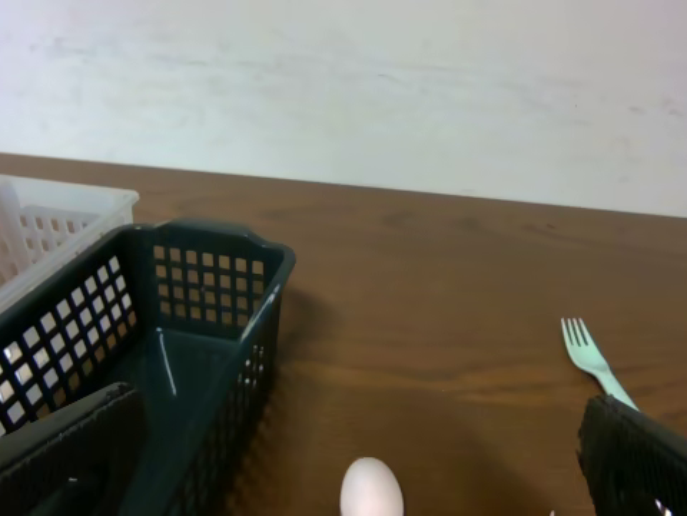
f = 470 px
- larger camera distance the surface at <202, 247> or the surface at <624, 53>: The surface at <624, 53>.
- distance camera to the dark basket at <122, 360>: 12.9 inches.
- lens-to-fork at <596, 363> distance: 13.8 inches.
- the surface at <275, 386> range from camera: 12.6 inches.
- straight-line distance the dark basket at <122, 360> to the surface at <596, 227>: 20.8 inches.
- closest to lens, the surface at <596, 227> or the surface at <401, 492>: The surface at <401, 492>.
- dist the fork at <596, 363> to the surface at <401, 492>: 7.6 inches.
